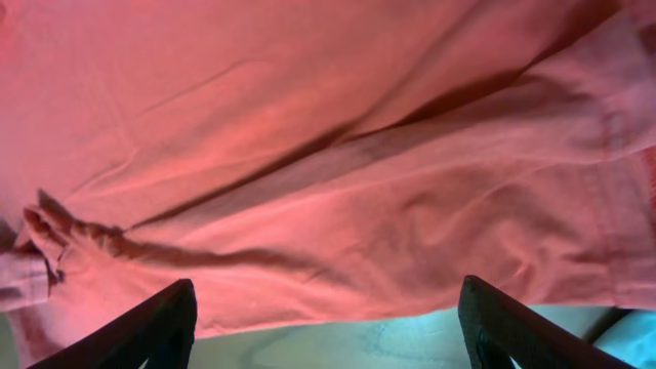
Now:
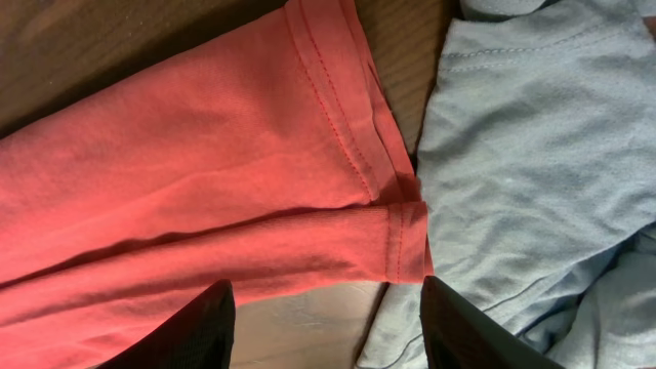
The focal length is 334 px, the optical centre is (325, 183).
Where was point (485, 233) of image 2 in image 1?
out of view
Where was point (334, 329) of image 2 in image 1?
hidden
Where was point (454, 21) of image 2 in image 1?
out of view
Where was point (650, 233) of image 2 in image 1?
out of view
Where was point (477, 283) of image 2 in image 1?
out of view
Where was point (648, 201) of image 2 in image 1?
out of view
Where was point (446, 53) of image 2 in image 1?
out of view
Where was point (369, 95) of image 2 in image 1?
out of view
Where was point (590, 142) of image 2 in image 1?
out of view
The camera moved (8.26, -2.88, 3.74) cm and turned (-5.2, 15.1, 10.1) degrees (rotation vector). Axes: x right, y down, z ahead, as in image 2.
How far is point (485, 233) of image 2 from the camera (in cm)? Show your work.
In image 1: out of view, so can't triangulate
Depth ≈ 17.7 cm
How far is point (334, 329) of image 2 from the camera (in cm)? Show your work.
In image 1: hidden, so can't triangulate
Depth ≈ 22.3 cm
